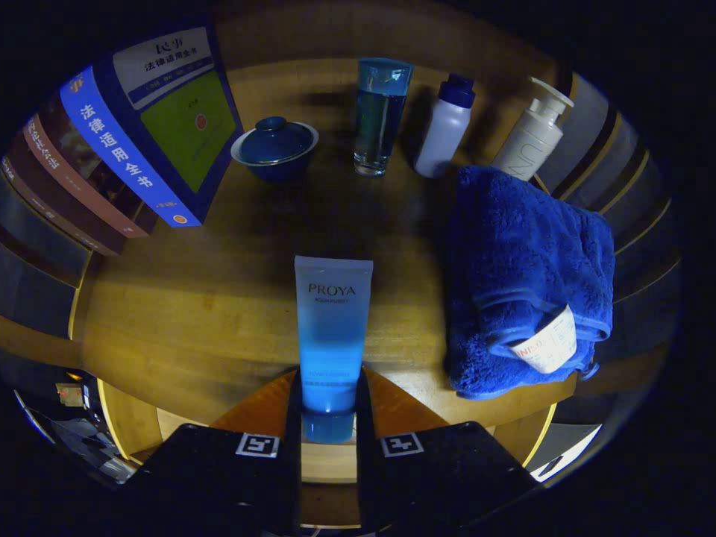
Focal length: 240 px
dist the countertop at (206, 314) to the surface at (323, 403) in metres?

about 0.108 m

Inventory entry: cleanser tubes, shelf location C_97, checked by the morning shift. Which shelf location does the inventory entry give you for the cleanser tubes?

The shelf location given is C_97.

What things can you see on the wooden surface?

Books, lidded bowl, glass, bottles, tube, towel

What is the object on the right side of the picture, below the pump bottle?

It is a folded blue towel with a white label.

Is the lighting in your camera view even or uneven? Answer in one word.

Uneven

